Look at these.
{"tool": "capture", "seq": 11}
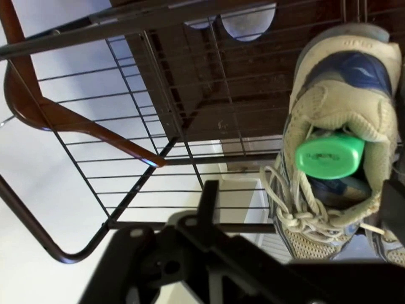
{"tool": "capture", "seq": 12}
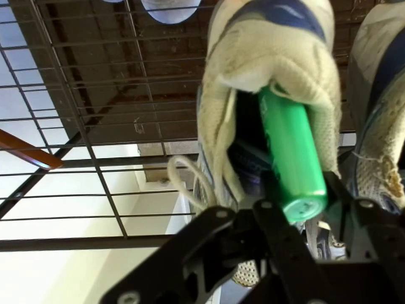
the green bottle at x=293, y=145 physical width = 2.2 cm
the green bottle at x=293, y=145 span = 6.5 cm
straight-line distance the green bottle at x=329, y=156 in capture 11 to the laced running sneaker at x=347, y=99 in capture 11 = 3.7 cm
